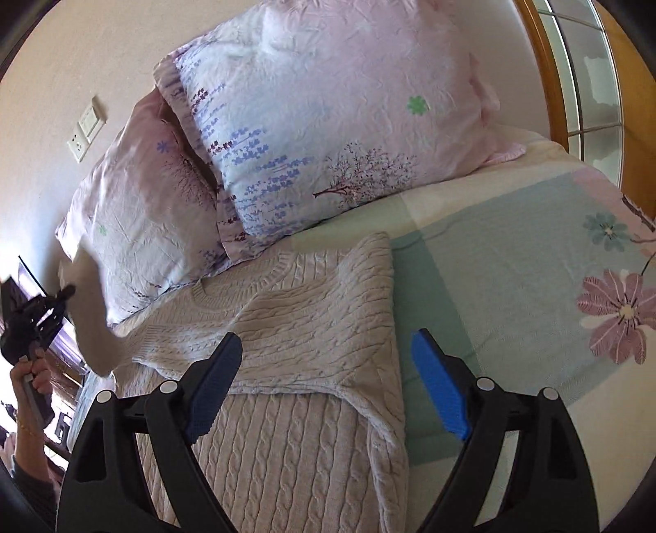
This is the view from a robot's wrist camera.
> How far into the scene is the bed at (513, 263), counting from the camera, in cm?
~18.0 cm
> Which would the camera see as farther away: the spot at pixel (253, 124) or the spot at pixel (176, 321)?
The spot at pixel (176, 321)
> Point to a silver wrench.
No silver wrench in view, so I can't say.
